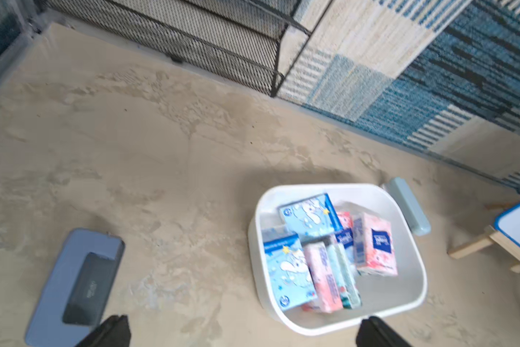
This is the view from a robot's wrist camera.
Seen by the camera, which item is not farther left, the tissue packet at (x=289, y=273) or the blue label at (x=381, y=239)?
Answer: The blue label.
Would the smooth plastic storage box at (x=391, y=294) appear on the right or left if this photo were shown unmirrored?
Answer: Right.
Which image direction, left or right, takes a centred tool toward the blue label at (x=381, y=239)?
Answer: Right.
